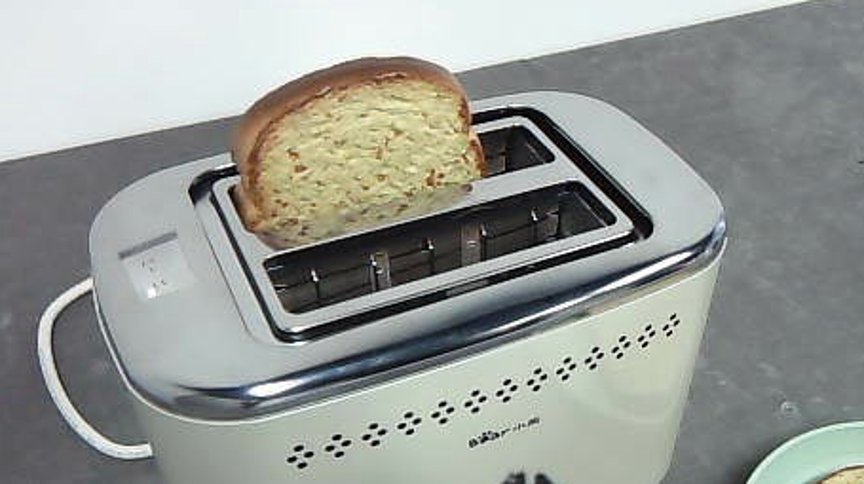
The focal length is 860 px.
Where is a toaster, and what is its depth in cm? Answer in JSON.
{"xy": [337, 393], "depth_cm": 29.8}
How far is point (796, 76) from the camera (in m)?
0.851
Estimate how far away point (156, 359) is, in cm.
29.8
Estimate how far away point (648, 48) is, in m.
0.885
